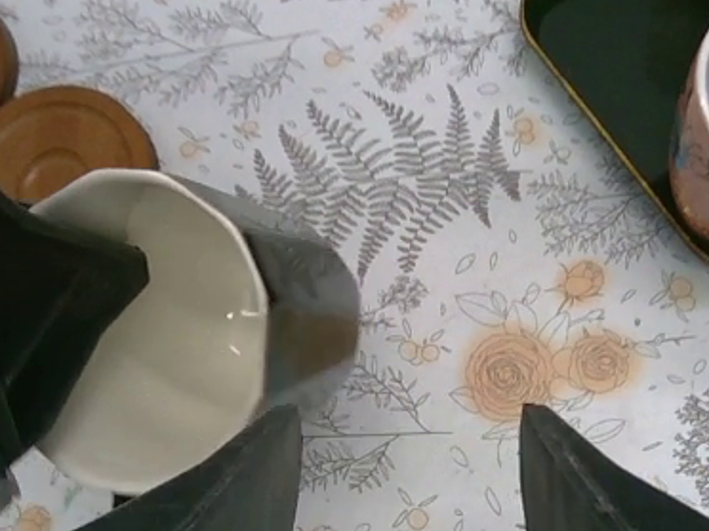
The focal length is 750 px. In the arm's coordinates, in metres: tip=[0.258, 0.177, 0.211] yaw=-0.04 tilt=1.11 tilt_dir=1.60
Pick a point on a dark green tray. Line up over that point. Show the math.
Dark green tray: pixel (616, 14)
Where the gripper would land: (470, 471)
Error right in the image ≈ 0.076 m
Error up in the image ≈ 0.223 m
Image right, in the arm's axes = (cos(yaw), sin(yaw)) = (cos(-0.04), sin(-0.04)) = (0.999, -0.040)
Image up, in the arm's axes = (-sin(yaw), cos(yaw)) = (0.040, 0.999)
Move = error right × image right + error up × image up = 0.076 × (0.999, -0.040) + 0.223 × (0.040, 0.999) = (0.085, 0.220) m
New position = tip + move = (0.258, 0.177) + (0.085, 0.220) = (0.343, 0.397) m
Length of the move = √(0.085² + 0.220²) = 0.236 m
Lined up before moving (within 0.02 m)? 0.236 ≥ 0.02, so no
